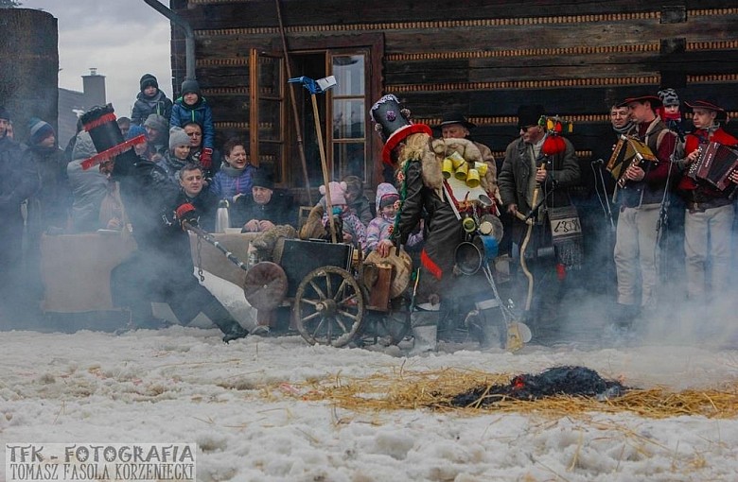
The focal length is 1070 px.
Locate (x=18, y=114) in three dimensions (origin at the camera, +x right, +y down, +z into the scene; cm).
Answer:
(-401, -144, 1222)

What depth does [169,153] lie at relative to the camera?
10.7 m

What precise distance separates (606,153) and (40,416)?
6.64 metres

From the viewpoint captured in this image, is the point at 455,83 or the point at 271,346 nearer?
the point at 271,346

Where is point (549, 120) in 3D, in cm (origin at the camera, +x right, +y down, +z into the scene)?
(162, -109, 963)

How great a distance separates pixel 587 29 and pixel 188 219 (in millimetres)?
4510

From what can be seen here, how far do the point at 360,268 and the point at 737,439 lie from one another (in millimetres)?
4092

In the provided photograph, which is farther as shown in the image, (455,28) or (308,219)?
(455,28)

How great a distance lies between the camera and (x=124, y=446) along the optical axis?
5211 mm

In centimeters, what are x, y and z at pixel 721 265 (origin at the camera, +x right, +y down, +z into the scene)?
(293, 20, 889)

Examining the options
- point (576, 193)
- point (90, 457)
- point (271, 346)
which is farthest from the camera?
point (576, 193)

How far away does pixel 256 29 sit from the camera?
38.2 feet

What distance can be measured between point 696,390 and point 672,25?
5325 mm

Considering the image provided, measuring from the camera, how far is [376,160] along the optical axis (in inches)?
447

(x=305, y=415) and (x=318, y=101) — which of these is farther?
(x=318, y=101)

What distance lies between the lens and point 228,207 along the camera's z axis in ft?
33.8

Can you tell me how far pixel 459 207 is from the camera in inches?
334

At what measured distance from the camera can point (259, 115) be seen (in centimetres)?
1137

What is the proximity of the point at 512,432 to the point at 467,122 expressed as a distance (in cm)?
491

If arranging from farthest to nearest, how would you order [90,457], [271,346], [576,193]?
[576,193] > [271,346] > [90,457]

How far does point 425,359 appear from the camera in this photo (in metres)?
7.70

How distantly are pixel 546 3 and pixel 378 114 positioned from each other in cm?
307

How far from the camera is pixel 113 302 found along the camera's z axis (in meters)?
9.91
